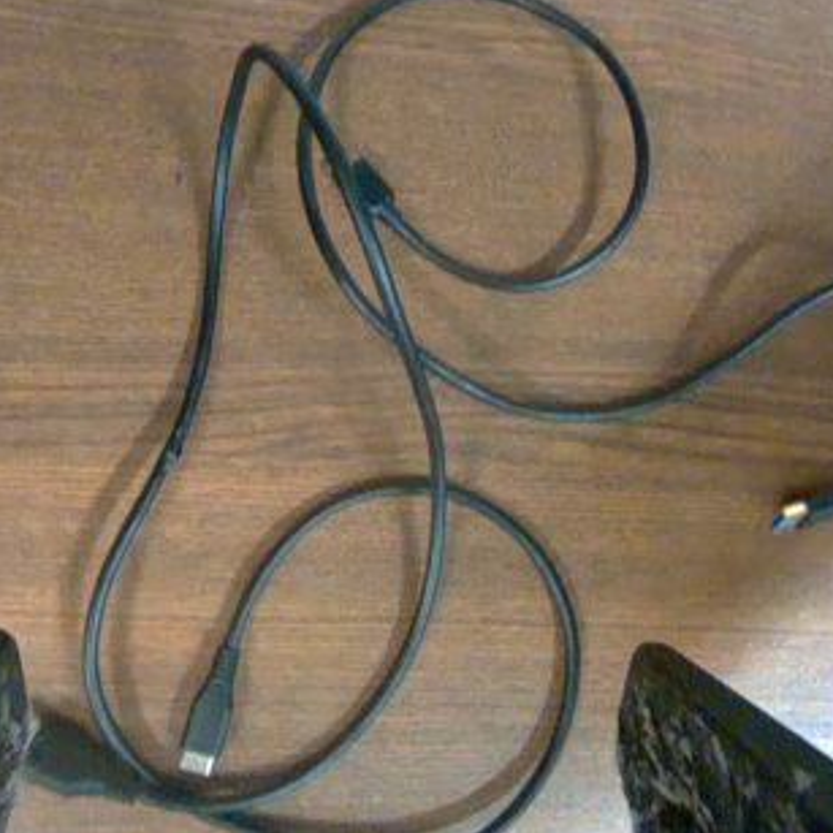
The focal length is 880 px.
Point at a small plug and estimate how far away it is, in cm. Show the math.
Location: (210, 714)
Endpoints: (195, 774), (228, 645)
Apparent span = √((228 - 195)² + (774 - 645)²) = 133 px
True span ≈ 4.7 cm
Depth = focal length · true span / apparent span = 880 · 4.7 / 133 = 31.1 cm
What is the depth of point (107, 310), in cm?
34.9
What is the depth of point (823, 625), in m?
0.365
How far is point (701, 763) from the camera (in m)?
0.079
